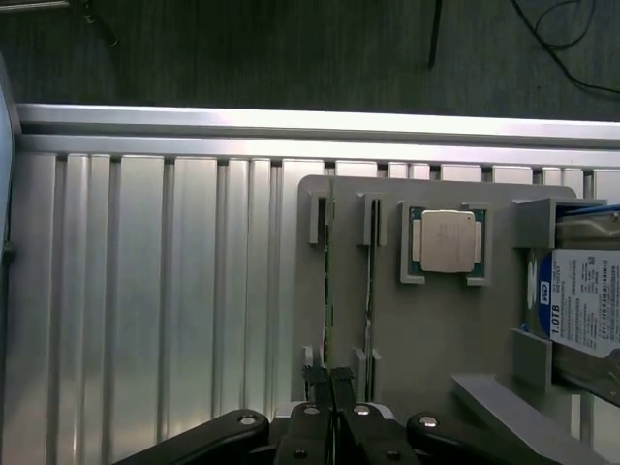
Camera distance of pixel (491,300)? Estimated at 277 millimetres.
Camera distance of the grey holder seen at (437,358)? Estimated at 275 millimetres.
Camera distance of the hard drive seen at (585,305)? Estimated at 216 millimetres.
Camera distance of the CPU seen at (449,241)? Estimated at 264 millimetres.
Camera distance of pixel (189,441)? Estimated at 89 millimetres.
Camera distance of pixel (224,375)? Estimated at 280 millimetres.
